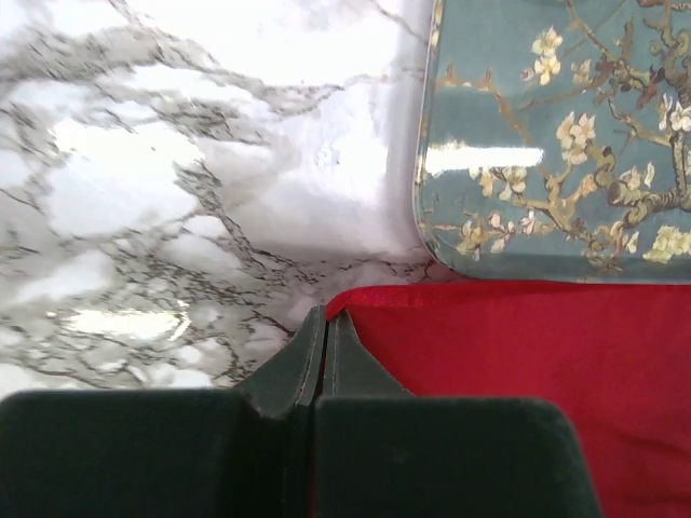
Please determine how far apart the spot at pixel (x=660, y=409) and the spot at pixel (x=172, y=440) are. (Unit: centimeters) 34.7 cm or so.
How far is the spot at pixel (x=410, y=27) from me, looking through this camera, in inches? Maybe 7.4 in.
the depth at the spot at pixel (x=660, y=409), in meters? Looks like 0.283 m.
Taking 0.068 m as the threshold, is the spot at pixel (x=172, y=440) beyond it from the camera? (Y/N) N
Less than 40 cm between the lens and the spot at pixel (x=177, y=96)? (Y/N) Y
